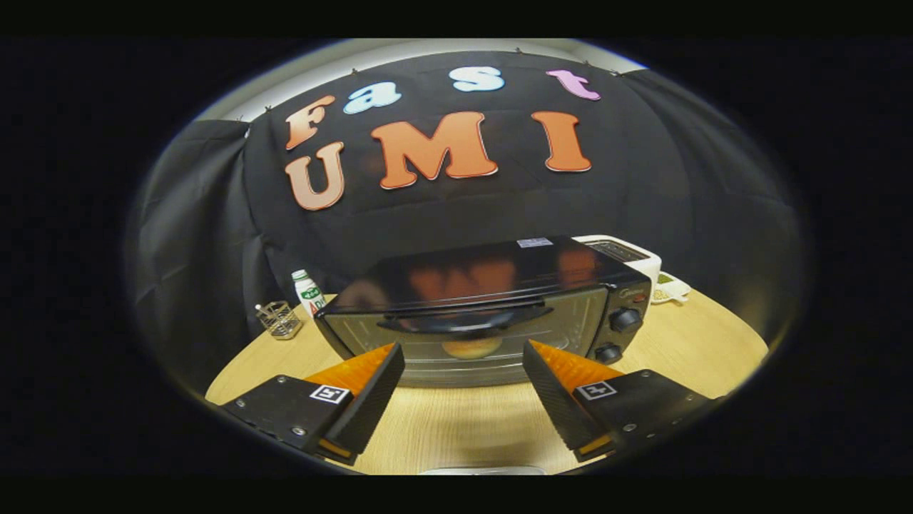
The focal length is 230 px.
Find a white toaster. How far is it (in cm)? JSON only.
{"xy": [628, 253], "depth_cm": 39.3}
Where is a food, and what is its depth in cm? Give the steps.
Pixel: (471, 348)
Opposite edges: (445, 351), (499, 347)
Span in the image = sqrt((499 - 445)**2 + (351 - 347)**2) = 54 px
Real span ~ 5.7 cm
Distance from the camera = focal length * real span / span in the image = 230 * 5.7 / 54 = 24.3 cm
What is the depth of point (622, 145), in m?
0.603
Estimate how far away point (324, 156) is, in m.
0.726
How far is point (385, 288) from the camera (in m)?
0.262
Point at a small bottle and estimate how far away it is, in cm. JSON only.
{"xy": [308, 291], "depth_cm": 45.8}
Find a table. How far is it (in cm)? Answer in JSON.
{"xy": [456, 427], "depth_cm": 21.9}
